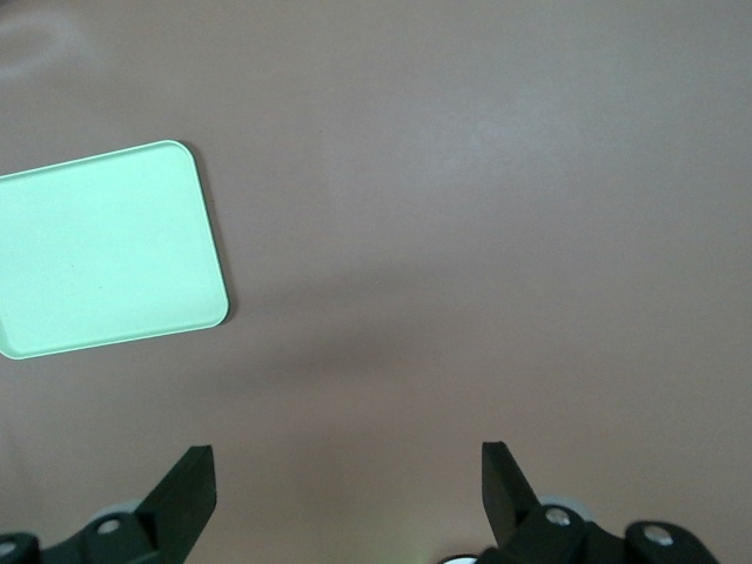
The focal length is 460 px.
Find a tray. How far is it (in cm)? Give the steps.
Pixel: (108, 253)
Edges: (85, 158), (116, 341)
Apparent size = sqrt((116 - 85)^2 + (341 - 158)^2) = 186 px
Real size ≈ 26.8 cm
Distance = focal length * real size / apparent size = 460 * 26.8 / 186 = 66.3 cm
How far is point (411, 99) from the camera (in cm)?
58.5
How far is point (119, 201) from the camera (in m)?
0.64
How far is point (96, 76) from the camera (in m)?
0.61
